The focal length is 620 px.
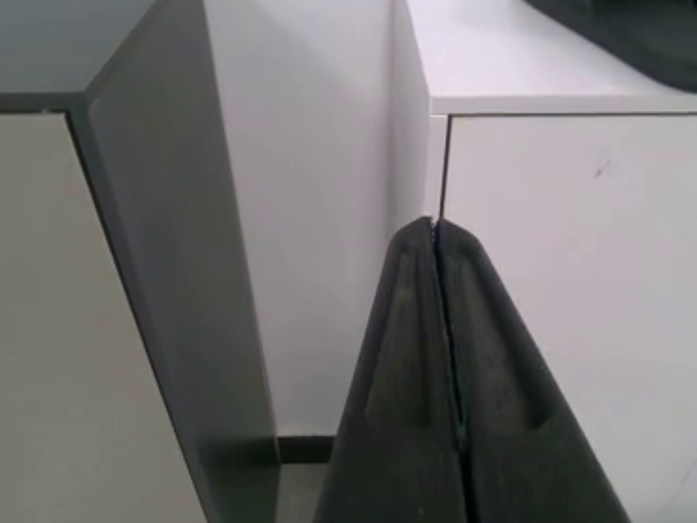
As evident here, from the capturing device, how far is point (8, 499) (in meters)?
0.479

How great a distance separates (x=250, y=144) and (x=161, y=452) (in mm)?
284

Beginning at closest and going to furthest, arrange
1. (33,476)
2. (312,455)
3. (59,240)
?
1. (59,240)
2. (33,476)
3. (312,455)

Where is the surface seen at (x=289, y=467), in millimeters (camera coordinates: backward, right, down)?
(-846, -78, 281)

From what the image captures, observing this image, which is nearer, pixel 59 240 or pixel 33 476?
pixel 59 240

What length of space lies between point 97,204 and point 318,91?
283mm

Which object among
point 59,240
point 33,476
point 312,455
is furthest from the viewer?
point 312,455

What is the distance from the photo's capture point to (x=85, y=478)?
18.25 inches

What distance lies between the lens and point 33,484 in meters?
0.466

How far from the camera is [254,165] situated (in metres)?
0.599

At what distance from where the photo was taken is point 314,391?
0.829 meters

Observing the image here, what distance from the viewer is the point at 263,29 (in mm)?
516

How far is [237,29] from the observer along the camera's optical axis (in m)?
0.516

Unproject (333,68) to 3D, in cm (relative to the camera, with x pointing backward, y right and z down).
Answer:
(-53.6, -1.2, -16.6)

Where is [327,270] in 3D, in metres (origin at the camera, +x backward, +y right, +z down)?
(-0.686, -0.022, 0.011)

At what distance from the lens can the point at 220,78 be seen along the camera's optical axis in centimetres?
54.3

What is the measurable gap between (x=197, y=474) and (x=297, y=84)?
333mm

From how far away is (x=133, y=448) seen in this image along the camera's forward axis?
1.449 feet

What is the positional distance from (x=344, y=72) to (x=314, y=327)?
322mm

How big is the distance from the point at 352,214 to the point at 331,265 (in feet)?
0.241

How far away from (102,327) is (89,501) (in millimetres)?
200
